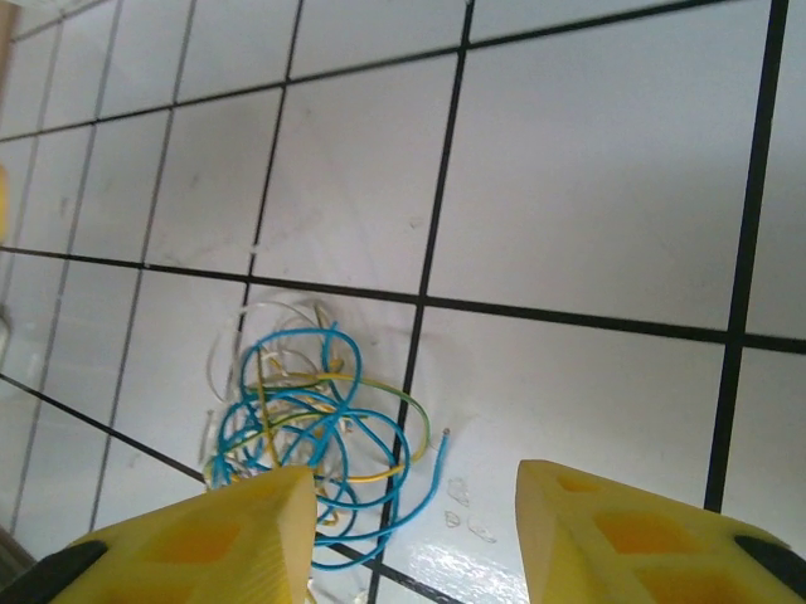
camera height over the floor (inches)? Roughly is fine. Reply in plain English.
The camera is at 6 inches.

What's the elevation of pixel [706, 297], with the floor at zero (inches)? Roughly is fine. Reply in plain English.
It's 0 inches up.

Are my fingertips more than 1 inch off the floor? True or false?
true

